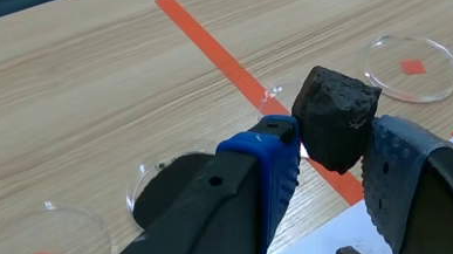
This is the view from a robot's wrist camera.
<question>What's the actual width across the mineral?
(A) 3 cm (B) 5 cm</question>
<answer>(A)</answer>
